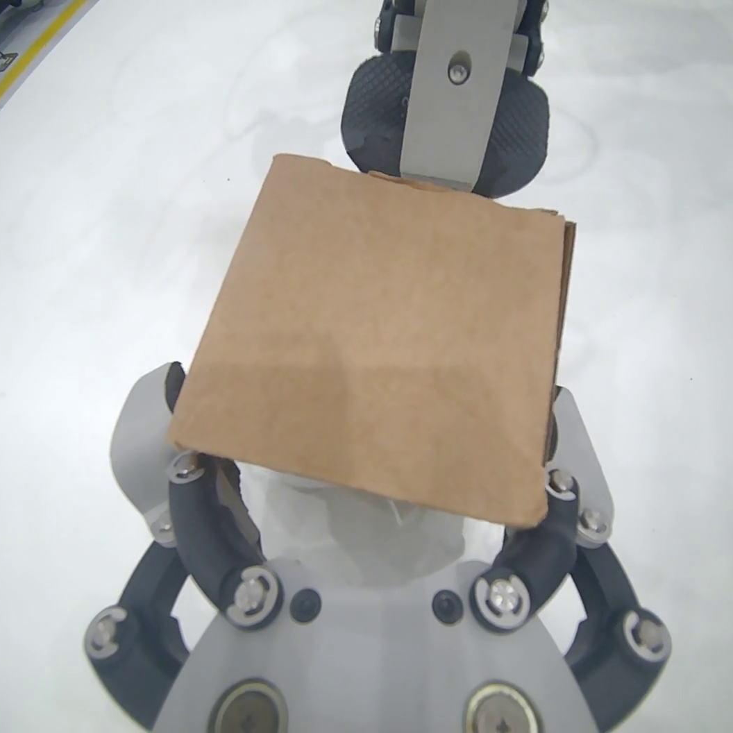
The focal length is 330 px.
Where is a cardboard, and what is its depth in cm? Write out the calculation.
Location: (380, 342)
Edges: (218, 298), (554, 373)
Size in the image = sqrt((554 - 218)**2 + (373 - 298)**2) = 344 px
Actual size ~ 8.1 cm
Distance = focal length * actual size / size in the image = 330 * 8.1 / 344 = 7.8 cm
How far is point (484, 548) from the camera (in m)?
0.140
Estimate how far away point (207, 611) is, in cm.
12.9
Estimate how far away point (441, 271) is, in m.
0.080
